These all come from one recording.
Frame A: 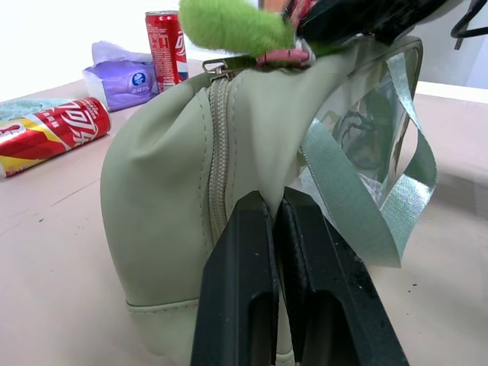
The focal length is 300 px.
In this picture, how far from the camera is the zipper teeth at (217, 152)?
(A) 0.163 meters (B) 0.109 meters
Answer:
B
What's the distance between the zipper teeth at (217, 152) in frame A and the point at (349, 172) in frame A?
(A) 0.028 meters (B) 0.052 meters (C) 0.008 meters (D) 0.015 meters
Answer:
B
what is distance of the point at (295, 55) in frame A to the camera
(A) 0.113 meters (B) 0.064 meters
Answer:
A
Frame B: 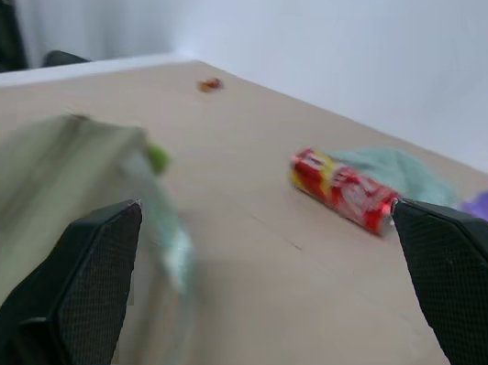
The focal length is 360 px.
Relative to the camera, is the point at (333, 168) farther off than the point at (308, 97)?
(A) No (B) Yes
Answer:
A
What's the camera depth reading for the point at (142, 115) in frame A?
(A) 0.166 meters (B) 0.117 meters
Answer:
B
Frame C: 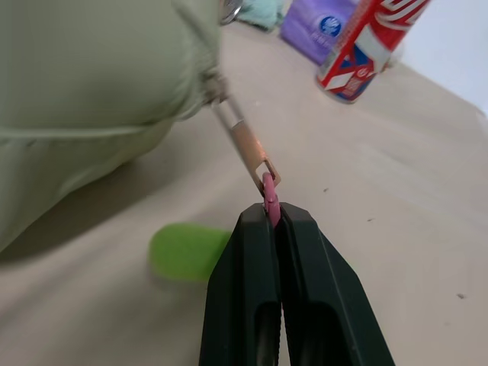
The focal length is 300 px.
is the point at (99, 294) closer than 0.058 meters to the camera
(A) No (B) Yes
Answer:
A
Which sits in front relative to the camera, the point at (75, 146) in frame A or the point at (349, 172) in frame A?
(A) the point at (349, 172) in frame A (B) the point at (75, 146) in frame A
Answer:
A
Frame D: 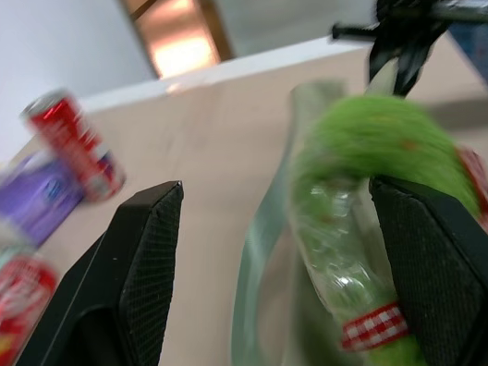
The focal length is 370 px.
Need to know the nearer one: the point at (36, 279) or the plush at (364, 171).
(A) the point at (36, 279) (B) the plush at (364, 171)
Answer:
B
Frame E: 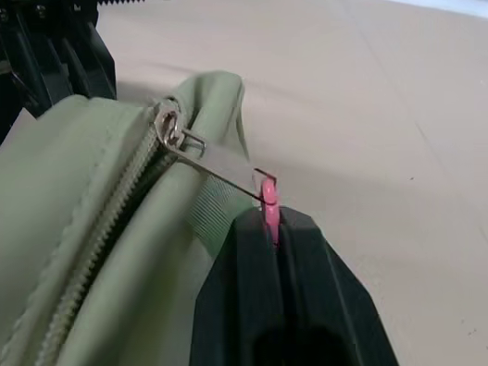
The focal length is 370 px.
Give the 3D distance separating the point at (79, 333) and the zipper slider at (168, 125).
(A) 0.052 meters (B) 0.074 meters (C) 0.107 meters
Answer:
A
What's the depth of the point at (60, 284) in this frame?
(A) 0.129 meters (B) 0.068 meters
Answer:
B
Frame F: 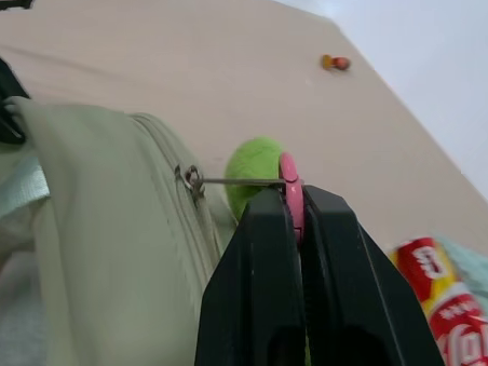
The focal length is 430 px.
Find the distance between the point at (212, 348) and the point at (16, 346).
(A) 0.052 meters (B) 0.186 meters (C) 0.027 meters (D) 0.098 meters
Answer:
B
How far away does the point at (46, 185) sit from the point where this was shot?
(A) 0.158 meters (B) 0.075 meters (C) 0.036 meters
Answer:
A
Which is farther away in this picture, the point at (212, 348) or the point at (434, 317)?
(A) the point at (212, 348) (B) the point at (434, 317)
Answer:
B
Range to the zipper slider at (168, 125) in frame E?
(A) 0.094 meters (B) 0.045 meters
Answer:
A
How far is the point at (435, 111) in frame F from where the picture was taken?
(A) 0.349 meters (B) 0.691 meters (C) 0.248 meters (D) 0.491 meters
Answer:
B
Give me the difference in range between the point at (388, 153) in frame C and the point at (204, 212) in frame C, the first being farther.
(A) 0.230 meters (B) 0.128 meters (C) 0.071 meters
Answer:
B
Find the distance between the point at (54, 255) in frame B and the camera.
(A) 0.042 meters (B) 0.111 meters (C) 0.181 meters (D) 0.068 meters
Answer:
D
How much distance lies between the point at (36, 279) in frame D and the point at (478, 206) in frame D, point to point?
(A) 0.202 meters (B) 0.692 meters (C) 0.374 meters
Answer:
C
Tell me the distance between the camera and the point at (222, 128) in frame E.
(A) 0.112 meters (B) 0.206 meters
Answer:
A
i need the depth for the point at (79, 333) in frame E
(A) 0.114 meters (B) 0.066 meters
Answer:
B
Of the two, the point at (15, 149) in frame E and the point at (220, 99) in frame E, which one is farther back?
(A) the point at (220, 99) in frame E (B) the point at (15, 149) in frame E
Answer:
A
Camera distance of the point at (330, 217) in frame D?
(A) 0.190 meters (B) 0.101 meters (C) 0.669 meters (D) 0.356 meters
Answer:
B
